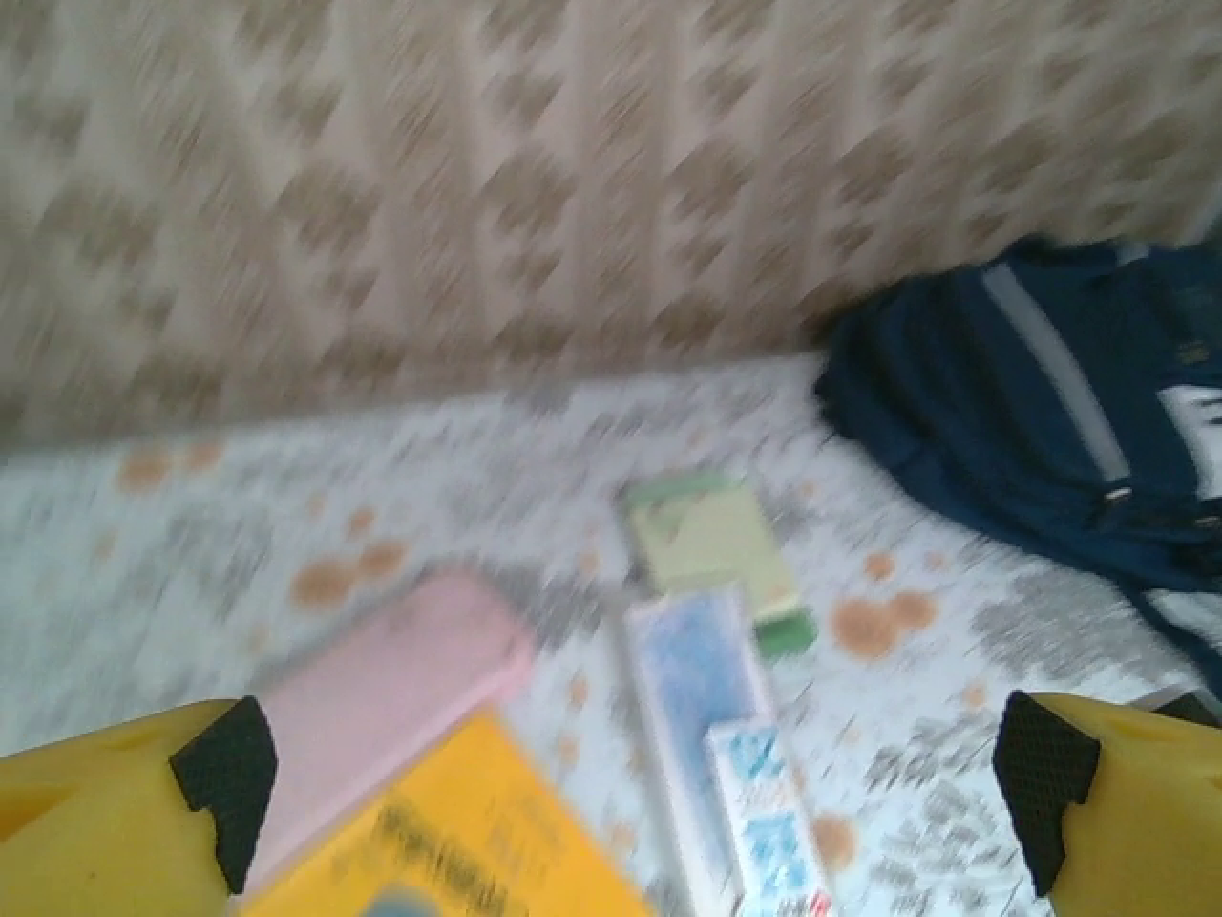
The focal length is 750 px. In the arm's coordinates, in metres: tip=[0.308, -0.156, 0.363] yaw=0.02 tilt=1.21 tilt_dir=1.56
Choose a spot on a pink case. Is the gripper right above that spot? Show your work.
Pink case: pixel (392, 700)
Where the gripper would land: below the picture
Offset right in the picture ~ -0.107 m
Offset up in the picture ~ 0.150 m
Picture right, in the arm's axes = (cos(yaw), sin(yaw)) = (cos(0.02), sin(0.02)) = (1.000, 0.020)
Picture up, in the arm's axes = (-sin(yaw), cos(yaw)) = (-0.020, 1.000)
Move = offset right * picture right + offset up * picture up = -0.107 * (1.000, 0.020) + 0.150 * (-0.020, 1.000) = (-0.110, 0.148) m
Goal = tip + move = (0.308, -0.156) + (-0.110, 0.148) = (0.198, -0.008) m
Distance to move = sqrt((-0.110)**2 + 0.148**2) = 0.184 m
Lined up (within 0.02 m)? 0.184 >= 0.02, so no
